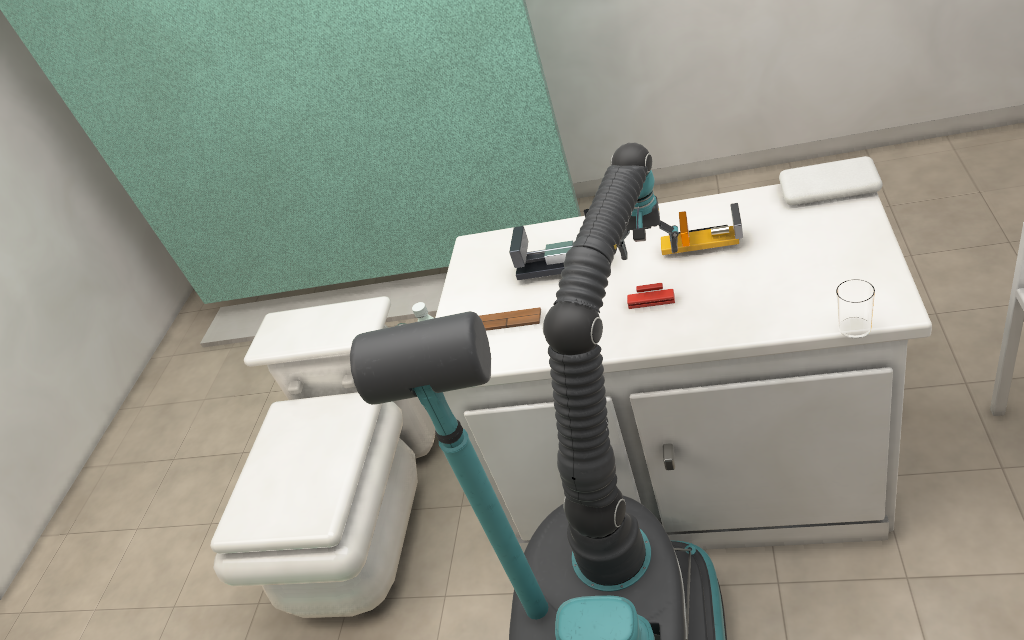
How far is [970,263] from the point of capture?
8.579 ft

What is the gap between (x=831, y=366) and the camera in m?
1.641

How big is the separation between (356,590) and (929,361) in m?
1.793

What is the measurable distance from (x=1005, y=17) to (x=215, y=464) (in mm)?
3284

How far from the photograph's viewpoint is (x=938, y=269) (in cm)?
263.4

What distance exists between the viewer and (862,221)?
1.800 m

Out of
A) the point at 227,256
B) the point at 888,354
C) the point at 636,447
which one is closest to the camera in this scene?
the point at 888,354

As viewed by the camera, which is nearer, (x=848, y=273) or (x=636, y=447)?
(x=848, y=273)

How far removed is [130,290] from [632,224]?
2637 mm

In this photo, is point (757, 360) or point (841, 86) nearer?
point (757, 360)

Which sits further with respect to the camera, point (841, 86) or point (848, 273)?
point (841, 86)

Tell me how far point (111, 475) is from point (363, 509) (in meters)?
1.472

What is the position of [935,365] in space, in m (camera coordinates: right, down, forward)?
(1.264, 0.136, 2.352)

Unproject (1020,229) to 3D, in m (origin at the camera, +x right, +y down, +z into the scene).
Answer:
(1.721, -0.306, 2.668)

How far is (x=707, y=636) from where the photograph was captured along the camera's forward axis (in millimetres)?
1777

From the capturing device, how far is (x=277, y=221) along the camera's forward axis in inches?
123.62

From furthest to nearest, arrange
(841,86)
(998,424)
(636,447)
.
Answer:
(841,86), (998,424), (636,447)

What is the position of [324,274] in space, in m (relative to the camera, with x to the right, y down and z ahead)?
(-0.786, -0.191, 3.305)

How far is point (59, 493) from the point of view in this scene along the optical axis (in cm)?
296.0

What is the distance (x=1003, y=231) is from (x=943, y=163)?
462 millimetres

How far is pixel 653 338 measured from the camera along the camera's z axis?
1.703 meters

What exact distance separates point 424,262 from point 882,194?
5.879 feet

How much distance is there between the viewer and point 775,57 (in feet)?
9.899
